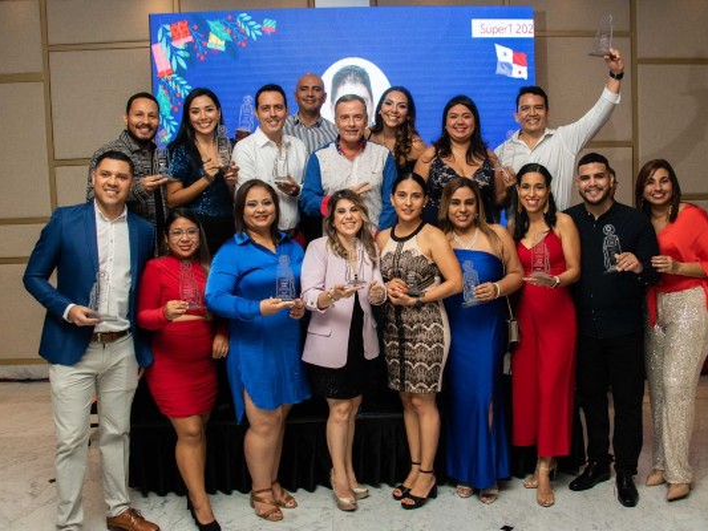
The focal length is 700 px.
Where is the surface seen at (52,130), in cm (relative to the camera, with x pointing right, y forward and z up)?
(-249, 588, 111)

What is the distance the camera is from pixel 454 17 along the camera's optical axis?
535cm

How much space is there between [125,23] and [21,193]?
1.66 meters

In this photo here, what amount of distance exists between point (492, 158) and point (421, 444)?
152cm

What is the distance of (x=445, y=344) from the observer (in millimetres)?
3144

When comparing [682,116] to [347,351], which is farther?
[682,116]

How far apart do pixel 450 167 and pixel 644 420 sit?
225 centimetres

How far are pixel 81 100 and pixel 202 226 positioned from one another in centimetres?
303

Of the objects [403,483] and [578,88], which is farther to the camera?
[578,88]

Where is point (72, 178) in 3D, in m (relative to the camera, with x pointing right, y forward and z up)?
(-2.35, 5.92, 0.73)

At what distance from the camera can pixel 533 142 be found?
3.89m

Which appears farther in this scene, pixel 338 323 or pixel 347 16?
pixel 347 16

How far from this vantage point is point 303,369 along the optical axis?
319 cm

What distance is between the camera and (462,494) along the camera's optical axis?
11.0 ft

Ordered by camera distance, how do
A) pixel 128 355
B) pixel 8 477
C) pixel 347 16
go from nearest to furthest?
pixel 128 355, pixel 8 477, pixel 347 16

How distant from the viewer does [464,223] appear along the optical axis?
126 inches

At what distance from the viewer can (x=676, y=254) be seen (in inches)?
126

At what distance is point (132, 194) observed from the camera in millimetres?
3410

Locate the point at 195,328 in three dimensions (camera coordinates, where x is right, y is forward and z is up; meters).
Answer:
(-0.69, 3.11, -0.28)

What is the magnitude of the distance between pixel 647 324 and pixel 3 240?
5152 mm

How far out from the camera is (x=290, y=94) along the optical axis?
5390mm

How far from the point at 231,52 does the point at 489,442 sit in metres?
3.60

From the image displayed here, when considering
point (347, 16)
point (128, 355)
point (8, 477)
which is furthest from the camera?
point (347, 16)
